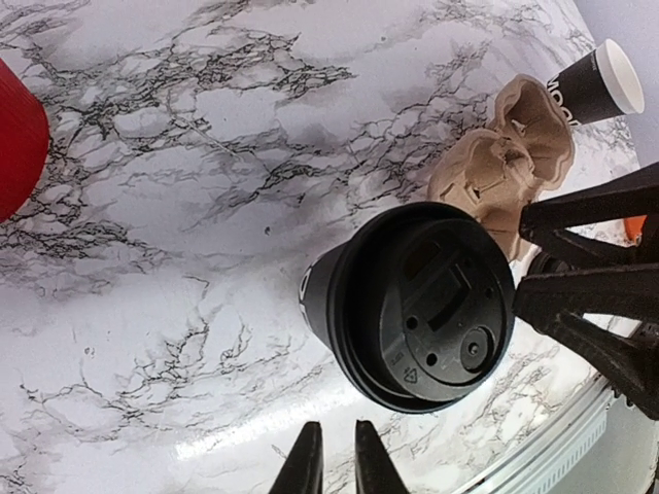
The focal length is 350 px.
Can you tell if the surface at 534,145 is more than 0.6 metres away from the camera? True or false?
False.
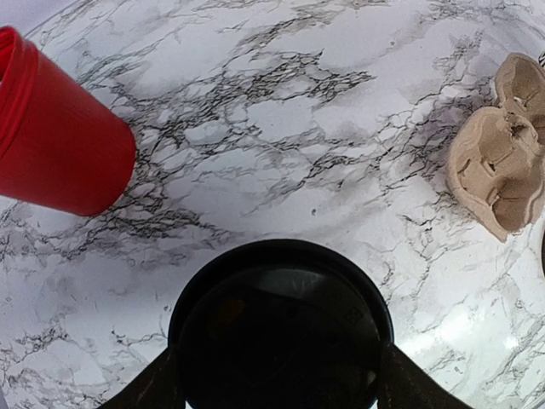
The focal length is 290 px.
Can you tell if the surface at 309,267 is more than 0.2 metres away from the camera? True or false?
False.
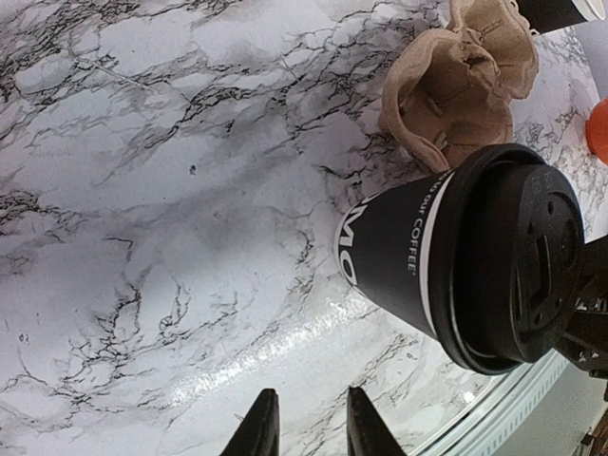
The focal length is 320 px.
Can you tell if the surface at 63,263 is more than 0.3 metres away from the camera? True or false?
False.
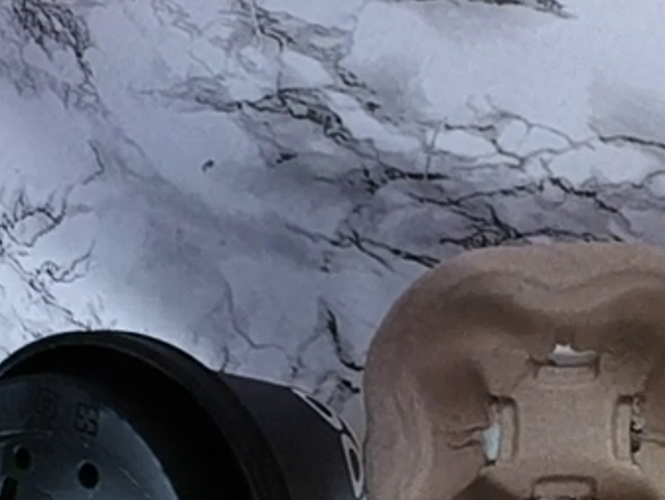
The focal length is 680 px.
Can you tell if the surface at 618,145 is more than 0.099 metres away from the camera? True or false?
True.
